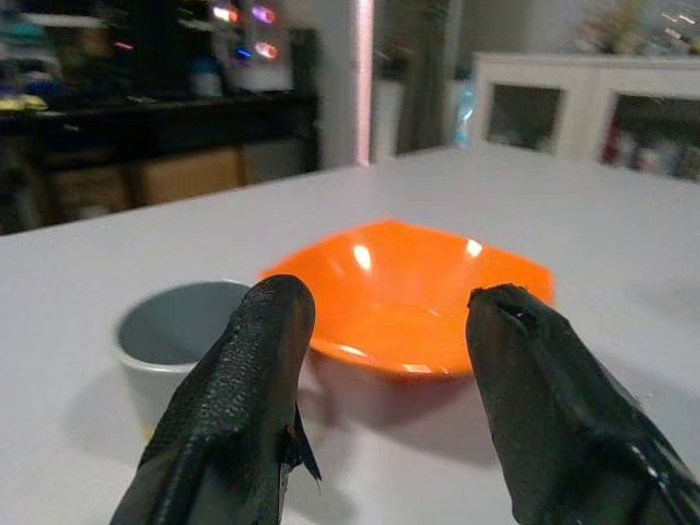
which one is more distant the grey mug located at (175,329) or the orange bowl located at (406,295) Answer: The orange bowl, I'd say.
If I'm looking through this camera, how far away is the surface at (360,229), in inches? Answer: Roughly 15.1 inches from the viewpoint.
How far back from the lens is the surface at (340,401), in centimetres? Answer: Its depth is about 28.0 centimetres.
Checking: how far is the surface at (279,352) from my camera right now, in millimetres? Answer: I'd say 70 millimetres.
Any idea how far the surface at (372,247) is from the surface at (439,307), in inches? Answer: Estimated: 3.0 inches.
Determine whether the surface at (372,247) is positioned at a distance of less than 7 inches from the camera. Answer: No
